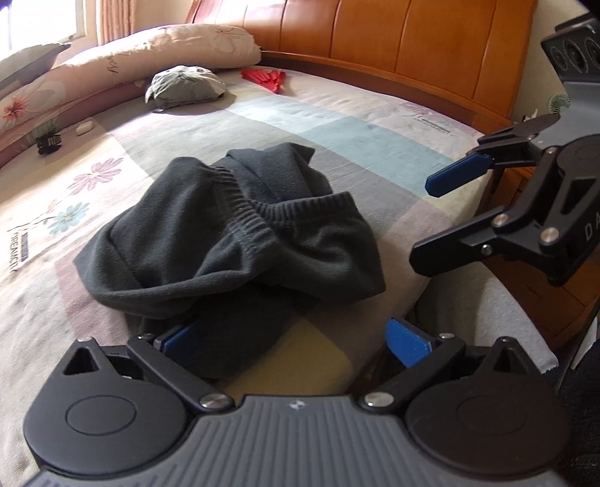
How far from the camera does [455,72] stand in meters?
0.57

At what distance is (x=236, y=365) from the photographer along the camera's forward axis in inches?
6.61

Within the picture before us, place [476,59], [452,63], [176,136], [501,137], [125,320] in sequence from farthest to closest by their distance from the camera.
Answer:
[452,63] > [476,59] > [176,136] > [125,320] > [501,137]

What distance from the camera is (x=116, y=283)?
0.14 meters

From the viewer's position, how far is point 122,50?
55.7cm

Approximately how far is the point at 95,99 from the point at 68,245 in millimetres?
642

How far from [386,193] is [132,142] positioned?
0.46 meters

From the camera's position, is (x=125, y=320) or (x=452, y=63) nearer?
(x=125, y=320)

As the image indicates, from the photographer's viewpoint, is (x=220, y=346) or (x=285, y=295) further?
(x=285, y=295)

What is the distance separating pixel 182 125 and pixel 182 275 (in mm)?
455

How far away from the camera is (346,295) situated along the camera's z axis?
7.78 inches

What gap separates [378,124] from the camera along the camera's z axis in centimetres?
52.3

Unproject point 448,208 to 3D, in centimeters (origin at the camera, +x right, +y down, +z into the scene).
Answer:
(20.9, -6.1, 34.3)

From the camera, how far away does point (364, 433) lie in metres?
0.05

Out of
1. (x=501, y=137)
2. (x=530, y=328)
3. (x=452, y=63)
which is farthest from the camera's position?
(x=452, y=63)

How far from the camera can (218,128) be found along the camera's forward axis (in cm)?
47.1

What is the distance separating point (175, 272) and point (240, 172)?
12.5 centimetres

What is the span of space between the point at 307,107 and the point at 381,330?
21.14 inches

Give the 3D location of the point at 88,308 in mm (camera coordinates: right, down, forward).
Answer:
(-193, 52, 203)

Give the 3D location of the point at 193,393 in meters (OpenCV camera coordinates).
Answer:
(-0.027, 0.037, 0.063)

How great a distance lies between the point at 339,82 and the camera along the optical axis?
0.82 metres

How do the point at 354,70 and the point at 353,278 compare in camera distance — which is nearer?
the point at 353,278

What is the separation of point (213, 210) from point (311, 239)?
7.3 cm
